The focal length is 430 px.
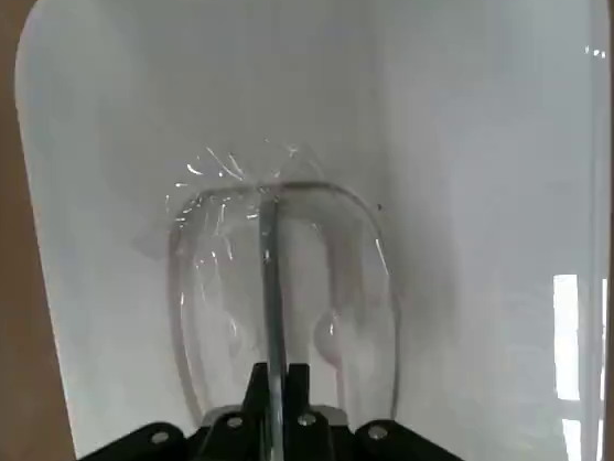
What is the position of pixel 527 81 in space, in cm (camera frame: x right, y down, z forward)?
(7.0, -4.7, 13.4)

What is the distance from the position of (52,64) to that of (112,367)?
5.19 inches

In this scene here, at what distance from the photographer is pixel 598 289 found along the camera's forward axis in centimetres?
13.8

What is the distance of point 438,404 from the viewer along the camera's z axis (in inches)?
6.16

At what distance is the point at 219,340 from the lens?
0.177m

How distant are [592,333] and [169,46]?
0.594 ft

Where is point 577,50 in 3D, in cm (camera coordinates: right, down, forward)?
(8.2, -5.5, 12.9)

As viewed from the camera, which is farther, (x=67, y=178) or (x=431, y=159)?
(x=67, y=178)

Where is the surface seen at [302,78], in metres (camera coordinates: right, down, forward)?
(-0.002, -0.053, 0.150)

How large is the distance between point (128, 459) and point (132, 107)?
0.127 m

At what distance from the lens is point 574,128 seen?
133 mm

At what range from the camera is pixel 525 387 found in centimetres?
14.8

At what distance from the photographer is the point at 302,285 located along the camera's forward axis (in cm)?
16.5

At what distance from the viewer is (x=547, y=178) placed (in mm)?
137

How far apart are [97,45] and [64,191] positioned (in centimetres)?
6.2

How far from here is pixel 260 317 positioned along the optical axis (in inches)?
6.73

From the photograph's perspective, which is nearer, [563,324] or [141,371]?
[563,324]

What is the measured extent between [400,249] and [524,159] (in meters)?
0.050

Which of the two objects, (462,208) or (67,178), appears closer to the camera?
(462,208)

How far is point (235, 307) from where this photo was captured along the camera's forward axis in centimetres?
17.3

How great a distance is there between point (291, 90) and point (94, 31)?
85mm
